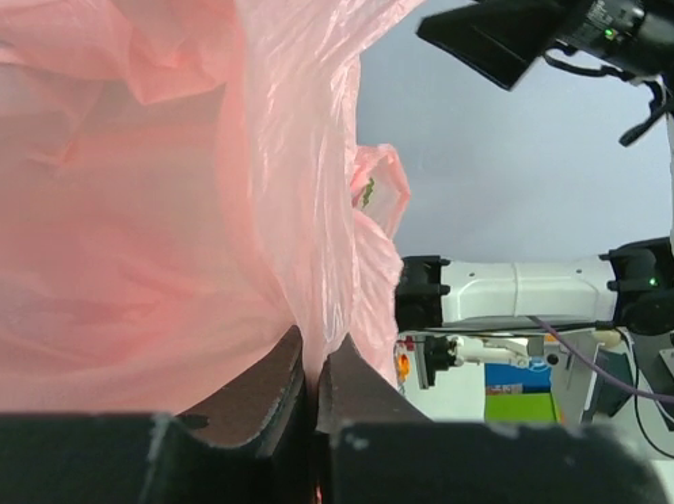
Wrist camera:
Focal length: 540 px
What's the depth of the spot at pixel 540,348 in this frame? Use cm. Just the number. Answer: 116.6
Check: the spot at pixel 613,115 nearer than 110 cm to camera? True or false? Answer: True.
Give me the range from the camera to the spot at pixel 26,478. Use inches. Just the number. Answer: 1.2
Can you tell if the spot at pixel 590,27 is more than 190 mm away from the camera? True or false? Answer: True.
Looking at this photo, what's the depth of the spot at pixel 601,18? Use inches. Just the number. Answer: 14.8
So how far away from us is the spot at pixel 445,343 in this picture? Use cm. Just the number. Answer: 166.0
